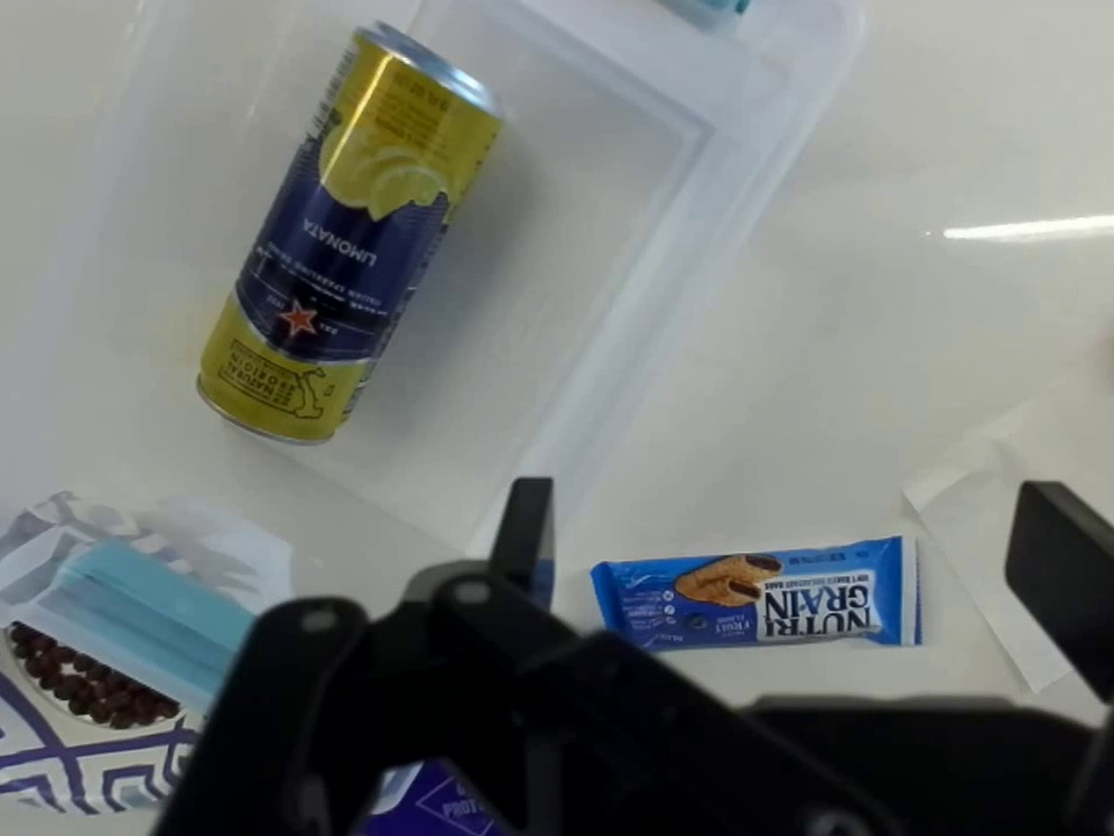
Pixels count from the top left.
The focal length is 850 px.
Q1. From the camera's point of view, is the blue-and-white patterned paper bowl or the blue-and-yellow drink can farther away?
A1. the blue-and-white patterned paper bowl

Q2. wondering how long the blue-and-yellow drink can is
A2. 145 millimetres

